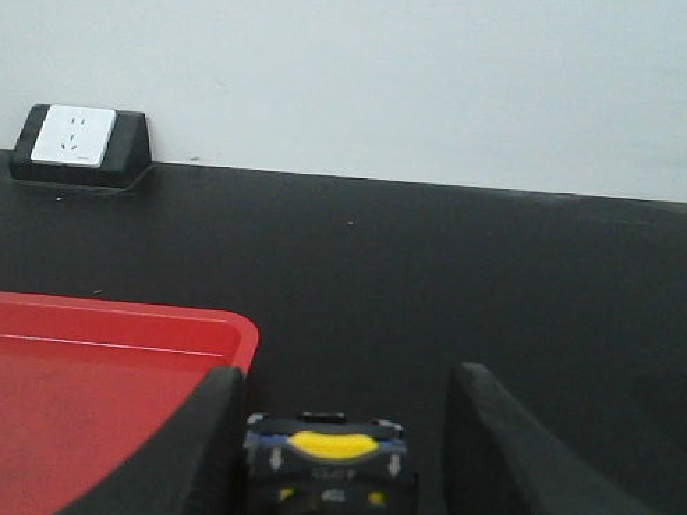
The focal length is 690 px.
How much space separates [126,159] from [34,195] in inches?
4.49

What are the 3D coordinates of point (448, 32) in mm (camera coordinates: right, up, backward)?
(122, 263, -800)

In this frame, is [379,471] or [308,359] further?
[308,359]

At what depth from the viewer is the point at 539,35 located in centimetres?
79.1

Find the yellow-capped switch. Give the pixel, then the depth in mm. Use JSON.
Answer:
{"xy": [325, 462], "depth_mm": 102}

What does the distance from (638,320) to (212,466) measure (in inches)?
24.88

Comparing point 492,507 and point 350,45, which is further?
point 350,45

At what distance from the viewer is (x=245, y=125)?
0.890m

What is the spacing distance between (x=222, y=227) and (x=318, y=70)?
233 mm

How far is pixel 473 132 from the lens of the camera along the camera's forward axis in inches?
33.95

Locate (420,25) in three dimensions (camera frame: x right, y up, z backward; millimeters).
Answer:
(89, 271, -799)

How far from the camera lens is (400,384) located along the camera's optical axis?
55.8cm

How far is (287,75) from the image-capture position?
0.848 metres

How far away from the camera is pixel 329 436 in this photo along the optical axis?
0.347 feet

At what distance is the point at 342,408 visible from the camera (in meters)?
0.530

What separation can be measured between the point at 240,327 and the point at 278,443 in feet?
1.532

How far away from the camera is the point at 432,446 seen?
1.648 feet

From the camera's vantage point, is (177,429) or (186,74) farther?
(186,74)
